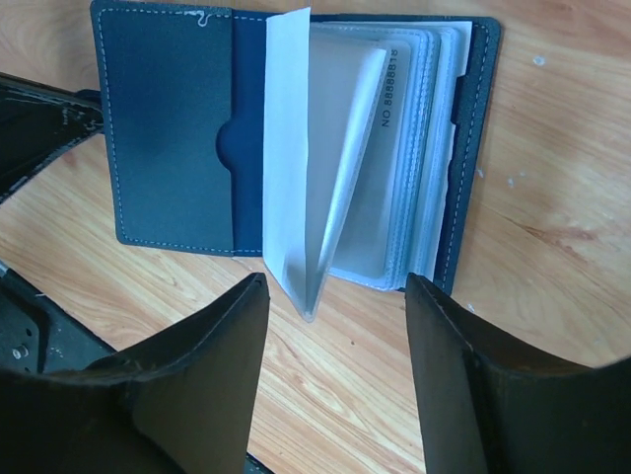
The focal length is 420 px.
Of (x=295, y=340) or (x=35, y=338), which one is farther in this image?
(x=35, y=338)

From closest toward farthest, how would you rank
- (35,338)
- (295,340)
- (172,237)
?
(172,237), (295,340), (35,338)

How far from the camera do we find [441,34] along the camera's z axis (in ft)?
0.456

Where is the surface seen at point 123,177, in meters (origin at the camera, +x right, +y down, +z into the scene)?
(-0.085, -0.026, 0.190)

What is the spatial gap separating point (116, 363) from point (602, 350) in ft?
0.521

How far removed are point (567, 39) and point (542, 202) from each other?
5.3 cm

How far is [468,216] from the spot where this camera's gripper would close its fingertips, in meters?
0.062

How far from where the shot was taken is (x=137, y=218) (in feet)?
0.639

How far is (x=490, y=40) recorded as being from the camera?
0.135 m

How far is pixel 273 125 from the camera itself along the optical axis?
0.529ft

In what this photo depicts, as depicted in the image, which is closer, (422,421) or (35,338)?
(422,421)

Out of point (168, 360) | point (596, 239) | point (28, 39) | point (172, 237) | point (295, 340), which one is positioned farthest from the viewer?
point (28, 39)

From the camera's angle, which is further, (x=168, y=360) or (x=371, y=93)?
(x=371, y=93)

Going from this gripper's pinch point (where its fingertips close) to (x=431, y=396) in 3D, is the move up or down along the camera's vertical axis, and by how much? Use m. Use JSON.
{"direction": "down", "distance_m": 0.022}

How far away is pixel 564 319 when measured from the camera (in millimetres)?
152

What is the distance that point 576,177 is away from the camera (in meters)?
0.137

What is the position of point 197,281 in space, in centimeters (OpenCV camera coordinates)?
(-6.4, 2.5, 23.5)

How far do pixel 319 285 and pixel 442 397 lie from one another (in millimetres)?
67

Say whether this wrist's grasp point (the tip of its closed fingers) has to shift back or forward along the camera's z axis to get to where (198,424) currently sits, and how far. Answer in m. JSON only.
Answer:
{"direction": "back", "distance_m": 0.071}

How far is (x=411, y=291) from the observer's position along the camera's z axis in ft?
0.428

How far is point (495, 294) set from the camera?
0.161 m

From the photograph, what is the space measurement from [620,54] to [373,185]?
0.087 m

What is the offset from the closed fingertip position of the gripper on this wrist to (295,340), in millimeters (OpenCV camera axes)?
(-11, 35, 65)

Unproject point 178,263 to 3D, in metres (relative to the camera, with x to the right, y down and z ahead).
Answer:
(-0.075, 0.014, 0.237)

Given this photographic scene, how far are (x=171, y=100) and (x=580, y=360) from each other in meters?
0.189

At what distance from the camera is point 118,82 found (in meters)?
0.176

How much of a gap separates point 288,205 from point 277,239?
0.017 m
